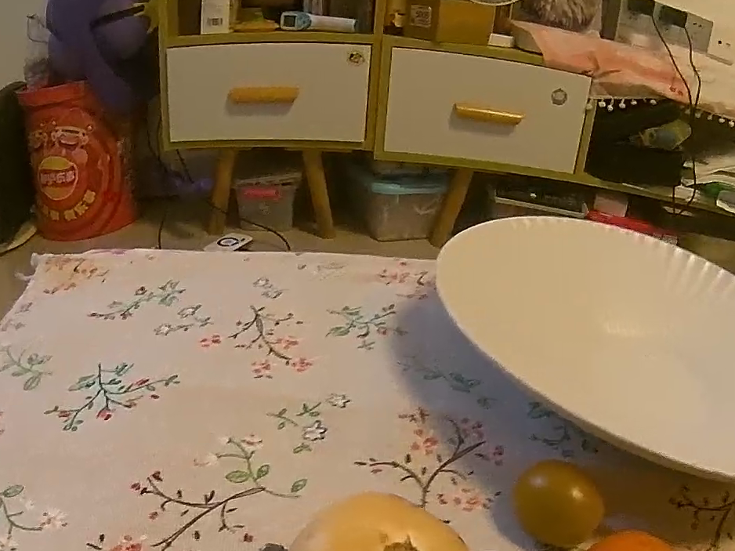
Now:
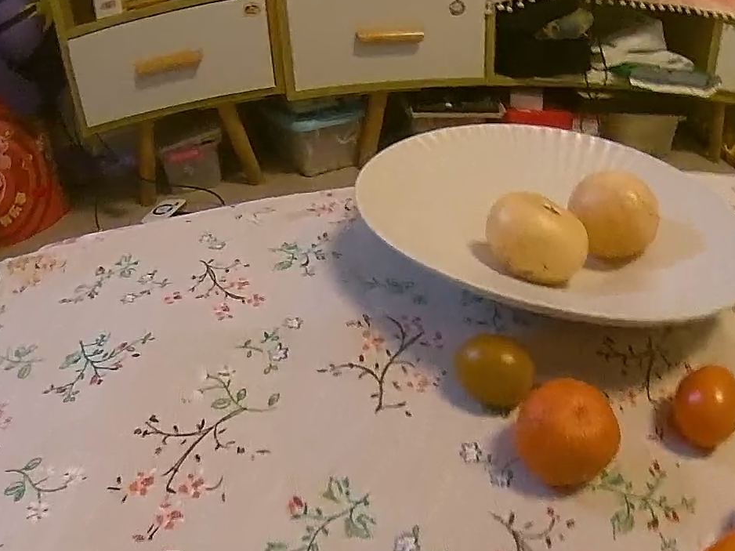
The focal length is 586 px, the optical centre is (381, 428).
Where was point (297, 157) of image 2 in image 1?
[371, 219]
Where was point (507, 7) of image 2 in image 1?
[608, 105]
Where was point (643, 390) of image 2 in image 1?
[711, 550]
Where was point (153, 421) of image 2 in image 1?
[156, 478]
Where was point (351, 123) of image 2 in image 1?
[432, 195]
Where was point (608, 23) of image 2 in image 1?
[703, 139]
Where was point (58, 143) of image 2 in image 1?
[138, 150]
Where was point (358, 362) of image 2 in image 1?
[403, 462]
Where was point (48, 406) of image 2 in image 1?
[46, 429]
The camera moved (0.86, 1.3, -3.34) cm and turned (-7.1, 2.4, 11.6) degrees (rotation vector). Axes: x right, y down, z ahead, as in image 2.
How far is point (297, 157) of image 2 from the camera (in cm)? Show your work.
Same point in image 1: (371, 219)
Lens distortion: too large to triangulate
Depth ≈ 106.7 cm
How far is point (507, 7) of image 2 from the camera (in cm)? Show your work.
Same point in image 1: (608, 105)
Lens distortion: too large to triangulate
Depth ≈ 84.4 cm
